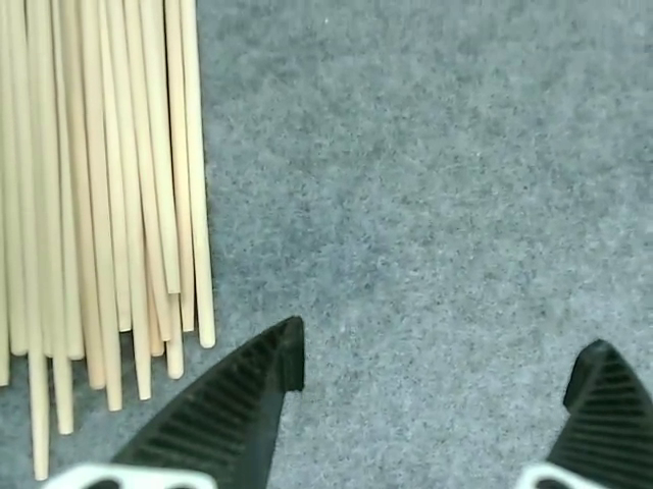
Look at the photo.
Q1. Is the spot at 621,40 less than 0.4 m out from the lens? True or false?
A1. True

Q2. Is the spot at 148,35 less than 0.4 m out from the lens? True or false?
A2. True

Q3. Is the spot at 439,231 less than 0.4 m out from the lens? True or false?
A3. True

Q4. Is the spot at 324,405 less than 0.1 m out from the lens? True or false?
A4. False

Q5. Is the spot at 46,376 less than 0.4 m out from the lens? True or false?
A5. True

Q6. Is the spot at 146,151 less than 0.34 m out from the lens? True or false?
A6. True

